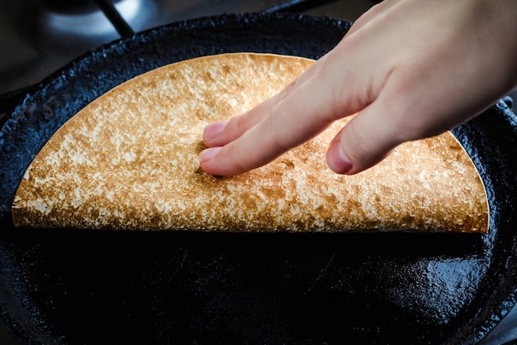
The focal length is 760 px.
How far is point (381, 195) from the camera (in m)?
0.395
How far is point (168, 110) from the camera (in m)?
0.438
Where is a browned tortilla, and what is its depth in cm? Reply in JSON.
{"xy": [277, 195], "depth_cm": 39.1}
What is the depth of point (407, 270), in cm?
39.3
